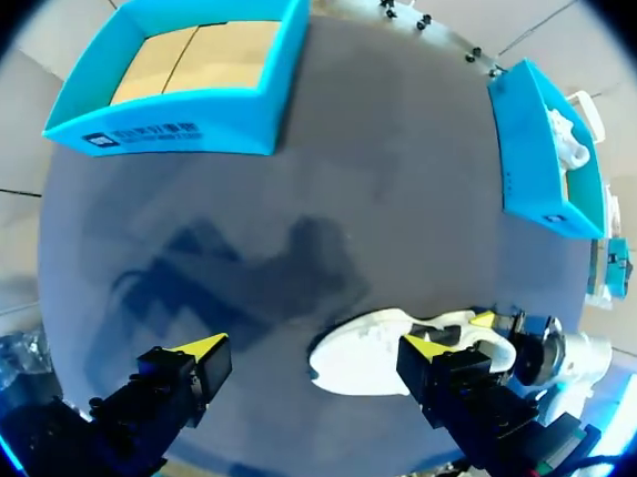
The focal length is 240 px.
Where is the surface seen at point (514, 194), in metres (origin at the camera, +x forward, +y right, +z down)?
(0.305, 0.349, -0.083)

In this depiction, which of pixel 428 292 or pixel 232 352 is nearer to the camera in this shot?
pixel 232 352

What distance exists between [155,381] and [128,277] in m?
0.33

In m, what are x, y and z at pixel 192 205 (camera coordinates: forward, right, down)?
(0.284, -0.170, -0.046)

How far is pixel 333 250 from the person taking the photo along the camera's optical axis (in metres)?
0.30

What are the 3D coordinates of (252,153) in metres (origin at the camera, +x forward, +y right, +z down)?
(0.288, -0.087, -0.113)

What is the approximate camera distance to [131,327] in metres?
0.27

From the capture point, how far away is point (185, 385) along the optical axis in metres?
0.06

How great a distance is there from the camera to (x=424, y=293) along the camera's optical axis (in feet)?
1.04

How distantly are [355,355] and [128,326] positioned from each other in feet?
1.17

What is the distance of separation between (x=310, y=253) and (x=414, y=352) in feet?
0.72

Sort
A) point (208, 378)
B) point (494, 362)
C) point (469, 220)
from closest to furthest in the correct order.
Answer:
1. point (208, 378)
2. point (494, 362)
3. point (469, 220)

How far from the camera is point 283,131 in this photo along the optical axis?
296 millimetres

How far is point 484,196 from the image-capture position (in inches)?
12.96

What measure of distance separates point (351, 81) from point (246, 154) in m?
0.20

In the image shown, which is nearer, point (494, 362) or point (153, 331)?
point (494, 362)

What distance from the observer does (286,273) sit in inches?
11.67

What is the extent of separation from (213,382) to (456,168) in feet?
1.33

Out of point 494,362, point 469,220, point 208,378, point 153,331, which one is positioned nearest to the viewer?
point 208,378

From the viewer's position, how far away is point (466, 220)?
32.4cm

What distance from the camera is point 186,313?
0.924 feet

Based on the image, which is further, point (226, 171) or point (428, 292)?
point (428, 292)

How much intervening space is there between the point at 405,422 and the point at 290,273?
35.5 cm
